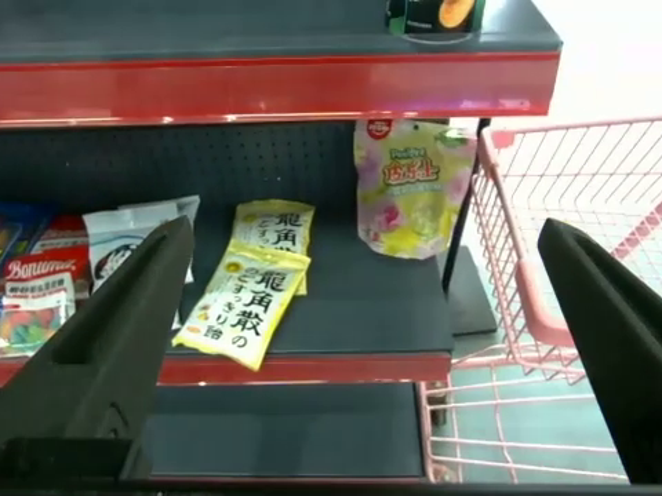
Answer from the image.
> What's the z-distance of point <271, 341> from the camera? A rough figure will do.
62 centimeters.
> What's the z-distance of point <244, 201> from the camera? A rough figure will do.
78 centimeters.
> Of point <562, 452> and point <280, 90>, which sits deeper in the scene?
Point <562, 452>.
